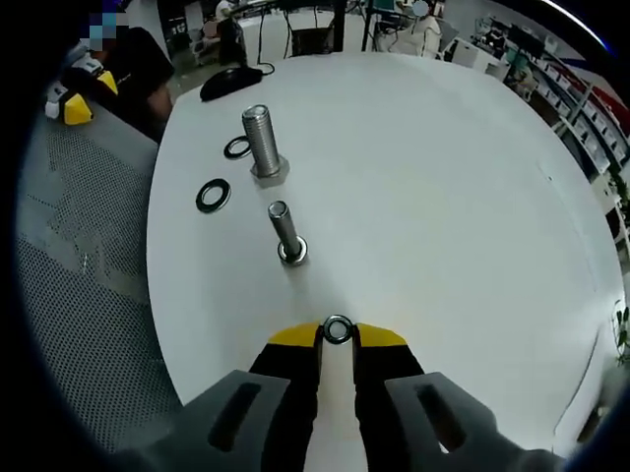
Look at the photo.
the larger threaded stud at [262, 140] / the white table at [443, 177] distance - 168 millimetres
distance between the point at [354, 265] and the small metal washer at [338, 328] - 45 millimetres
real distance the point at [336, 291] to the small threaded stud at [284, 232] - 58 millimetres
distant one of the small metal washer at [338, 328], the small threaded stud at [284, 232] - the small metal washer
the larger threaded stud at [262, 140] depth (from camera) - 127 millimetres
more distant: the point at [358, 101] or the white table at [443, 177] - the point at [358, 101]
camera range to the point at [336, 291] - 133 millimetres
